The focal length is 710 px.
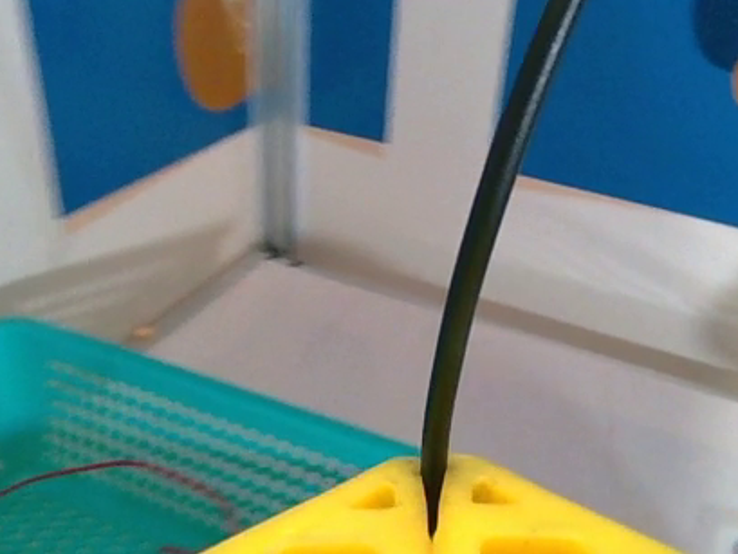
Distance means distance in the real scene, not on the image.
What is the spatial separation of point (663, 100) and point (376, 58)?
10.84 inches

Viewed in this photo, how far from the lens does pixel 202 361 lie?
623 mm

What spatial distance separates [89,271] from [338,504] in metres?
0.57

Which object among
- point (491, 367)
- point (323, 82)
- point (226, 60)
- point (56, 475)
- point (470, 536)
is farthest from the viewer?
point (323, 82)

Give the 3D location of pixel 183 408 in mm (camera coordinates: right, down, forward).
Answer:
(-111, 79, 441)

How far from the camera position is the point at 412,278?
793 millimetres

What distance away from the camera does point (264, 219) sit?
32.15 inches

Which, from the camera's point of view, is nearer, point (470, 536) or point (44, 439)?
point (470, 536)

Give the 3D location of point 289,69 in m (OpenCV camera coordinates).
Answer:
(-0.081, -0.214, 0.729)

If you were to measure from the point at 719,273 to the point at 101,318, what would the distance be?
1.820ft

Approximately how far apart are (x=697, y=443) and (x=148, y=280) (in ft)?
1.63

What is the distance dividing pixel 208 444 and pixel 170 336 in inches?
9.10

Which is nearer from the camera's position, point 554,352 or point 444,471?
point 444,471

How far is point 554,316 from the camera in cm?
73.5

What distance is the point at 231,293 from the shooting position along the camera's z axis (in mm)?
715

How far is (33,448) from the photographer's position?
49.6cm

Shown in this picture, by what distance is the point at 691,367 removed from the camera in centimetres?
68.2

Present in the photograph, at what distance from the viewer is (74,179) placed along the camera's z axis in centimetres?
55.8

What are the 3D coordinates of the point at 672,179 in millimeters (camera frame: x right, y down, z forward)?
(273, -88, 616)

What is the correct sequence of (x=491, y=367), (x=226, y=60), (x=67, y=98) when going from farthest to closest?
(x=226, y=60)
(x=491, y=367)
(x=67, y=98)

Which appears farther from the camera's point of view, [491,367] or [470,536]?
[491,367]

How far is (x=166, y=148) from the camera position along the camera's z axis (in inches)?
25.22

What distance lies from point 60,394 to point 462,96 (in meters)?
0.43
